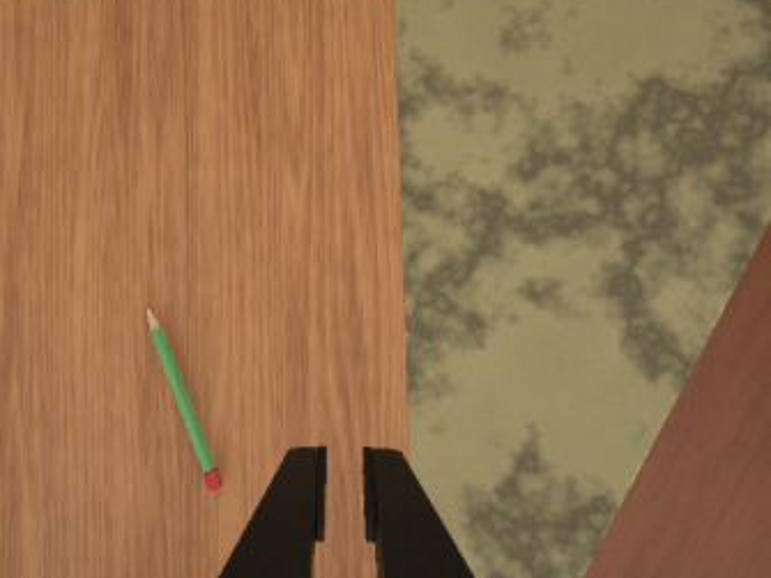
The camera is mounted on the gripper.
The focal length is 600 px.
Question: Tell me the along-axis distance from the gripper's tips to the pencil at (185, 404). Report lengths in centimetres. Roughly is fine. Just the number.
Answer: 22

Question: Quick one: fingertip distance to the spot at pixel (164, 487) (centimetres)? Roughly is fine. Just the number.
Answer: 31

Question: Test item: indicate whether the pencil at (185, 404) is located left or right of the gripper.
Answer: left

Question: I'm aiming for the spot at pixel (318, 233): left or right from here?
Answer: left

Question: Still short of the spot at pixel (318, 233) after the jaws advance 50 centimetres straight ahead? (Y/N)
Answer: N

